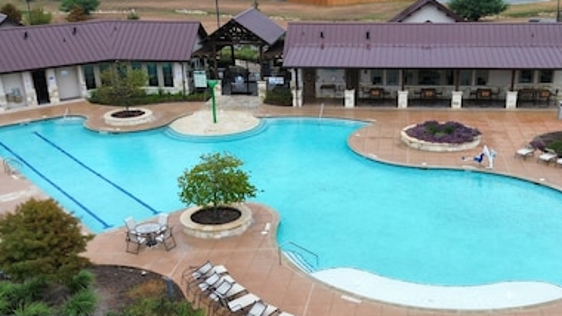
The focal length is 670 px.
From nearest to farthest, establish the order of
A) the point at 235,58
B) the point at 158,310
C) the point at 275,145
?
the point at 158,310 < the point at 275,145 < the point at 235,58

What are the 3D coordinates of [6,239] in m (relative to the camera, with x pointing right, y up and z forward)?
(-6.83, -2.08, 17.35)

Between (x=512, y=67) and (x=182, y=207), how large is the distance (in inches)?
754

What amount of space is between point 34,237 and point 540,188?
17.9 meters

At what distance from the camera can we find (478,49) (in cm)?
3542

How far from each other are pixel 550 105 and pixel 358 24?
37.9ft

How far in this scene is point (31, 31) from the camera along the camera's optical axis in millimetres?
39205

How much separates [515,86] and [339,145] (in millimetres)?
11947

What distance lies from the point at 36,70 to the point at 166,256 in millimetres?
21392

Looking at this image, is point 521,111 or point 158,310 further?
point 521,111

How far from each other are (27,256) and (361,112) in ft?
71.1

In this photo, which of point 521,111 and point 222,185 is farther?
point 521,111

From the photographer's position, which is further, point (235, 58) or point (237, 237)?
point (235, 58)

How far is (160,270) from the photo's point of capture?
19650 millimetres

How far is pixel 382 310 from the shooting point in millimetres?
16827

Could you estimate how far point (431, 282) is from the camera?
18.7m

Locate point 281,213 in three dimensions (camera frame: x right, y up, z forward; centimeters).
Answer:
(4, -200, 2404)

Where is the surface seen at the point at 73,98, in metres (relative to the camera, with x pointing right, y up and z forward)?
(-11.86, 3.40, 39.93)

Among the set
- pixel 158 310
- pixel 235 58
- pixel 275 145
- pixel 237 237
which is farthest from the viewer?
pixel 235 58

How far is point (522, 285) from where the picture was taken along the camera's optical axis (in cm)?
1807

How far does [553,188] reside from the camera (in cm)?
2457

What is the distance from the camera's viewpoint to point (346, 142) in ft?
103

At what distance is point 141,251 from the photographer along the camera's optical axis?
20949mm
